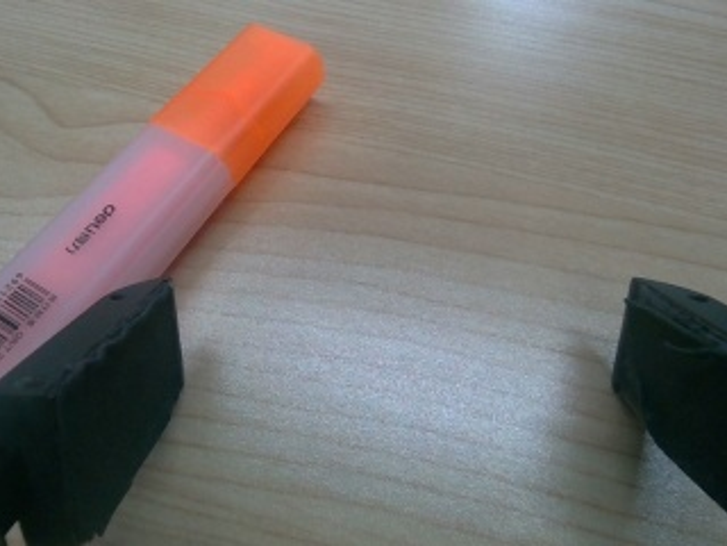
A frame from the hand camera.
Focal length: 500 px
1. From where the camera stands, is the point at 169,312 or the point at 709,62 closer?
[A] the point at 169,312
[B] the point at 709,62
A
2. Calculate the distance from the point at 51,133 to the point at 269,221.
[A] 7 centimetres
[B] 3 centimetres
A
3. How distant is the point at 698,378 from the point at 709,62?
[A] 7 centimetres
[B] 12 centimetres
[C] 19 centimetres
B
